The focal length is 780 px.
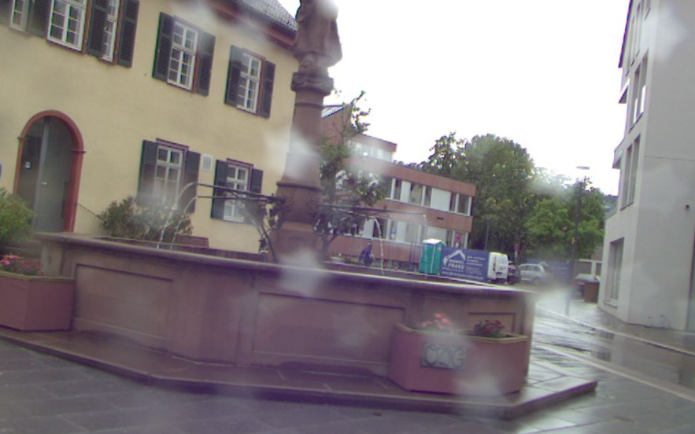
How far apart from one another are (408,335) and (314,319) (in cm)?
91

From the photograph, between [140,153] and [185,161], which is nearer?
[140,153]

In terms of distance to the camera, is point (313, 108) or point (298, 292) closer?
point (298, 292)

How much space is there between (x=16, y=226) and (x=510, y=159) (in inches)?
2654

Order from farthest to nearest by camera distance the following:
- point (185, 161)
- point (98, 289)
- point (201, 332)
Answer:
point (185, 161)
point (98, 289)
point (201, 332)

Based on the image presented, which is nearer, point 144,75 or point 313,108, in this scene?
point 313,108

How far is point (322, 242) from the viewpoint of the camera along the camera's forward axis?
10590mm

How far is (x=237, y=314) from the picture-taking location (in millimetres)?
7023

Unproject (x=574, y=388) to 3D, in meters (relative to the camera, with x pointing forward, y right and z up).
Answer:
(8.45, 2.46, -1.79)

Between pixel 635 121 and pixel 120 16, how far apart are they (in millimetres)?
20530

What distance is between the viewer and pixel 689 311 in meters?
24.5

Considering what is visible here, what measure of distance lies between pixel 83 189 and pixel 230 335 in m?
11.7

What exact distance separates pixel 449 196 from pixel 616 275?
35146 mm

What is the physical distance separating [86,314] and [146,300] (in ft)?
2.96

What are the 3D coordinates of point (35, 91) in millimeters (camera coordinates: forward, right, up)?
(16292, -6579, 2538)

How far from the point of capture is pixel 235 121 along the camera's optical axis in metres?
21.7

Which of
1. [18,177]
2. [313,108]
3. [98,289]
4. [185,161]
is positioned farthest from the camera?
[185,161]

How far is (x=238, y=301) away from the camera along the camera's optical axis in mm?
7041

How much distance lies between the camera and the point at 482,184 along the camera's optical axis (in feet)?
253

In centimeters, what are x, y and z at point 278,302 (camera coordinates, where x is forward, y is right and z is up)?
(720, -65, -76)

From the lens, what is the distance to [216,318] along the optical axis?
6986 mm

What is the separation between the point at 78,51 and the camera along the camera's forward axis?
17166 mm

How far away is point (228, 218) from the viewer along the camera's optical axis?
71.9 ft
